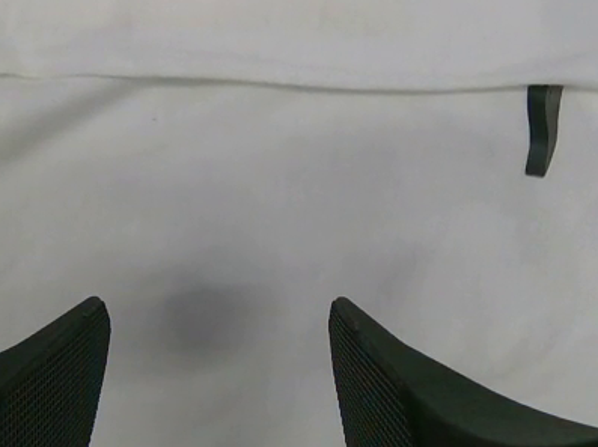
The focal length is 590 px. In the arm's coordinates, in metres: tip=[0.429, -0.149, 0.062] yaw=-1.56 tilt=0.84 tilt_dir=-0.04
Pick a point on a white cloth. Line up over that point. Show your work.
White cloth: at (217, 209)
Where the gripper would land: (214, 291)
Error right in the image ≈ 0.001 m
Error up in the image ≈ 0.026 m
Image right, in the arm's axes = (cos(yaw), sin(yaw)) = (cos(-1.56), sin(-1.56)) = (0.011, -1.000)
Image up, in the arm's axes = (-sin(yaw), cos(yaw)) = (1.000, 0.011)
Move = error right × image right + error up × image up = 0.001 × (0.011, -1.000) + 0.026 × (1.000, 0.011) = (0.026, -0.001) m
Goal = tip + move = (0.429, -0.149) + (0.026, -0.001) = (0.455, -0.150) m
Length of the move = √(0.026² + (-0.001)²) = 0.026 m
Lined up already (within 0.02 m)? 0.026 ≥ 0.02, so no
